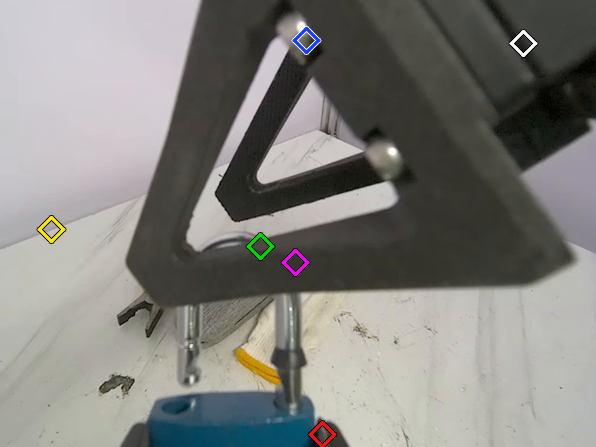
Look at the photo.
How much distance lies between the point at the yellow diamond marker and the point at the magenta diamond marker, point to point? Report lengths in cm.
59.3
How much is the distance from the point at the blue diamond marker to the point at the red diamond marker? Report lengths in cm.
7.4
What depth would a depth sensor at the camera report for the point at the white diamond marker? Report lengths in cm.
5.5
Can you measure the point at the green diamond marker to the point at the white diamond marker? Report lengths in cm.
5.1
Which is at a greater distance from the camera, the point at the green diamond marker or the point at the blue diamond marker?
point at the green diamond marker
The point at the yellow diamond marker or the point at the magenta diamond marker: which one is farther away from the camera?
point at the yellow diamond marker
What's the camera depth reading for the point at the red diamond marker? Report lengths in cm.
8.9
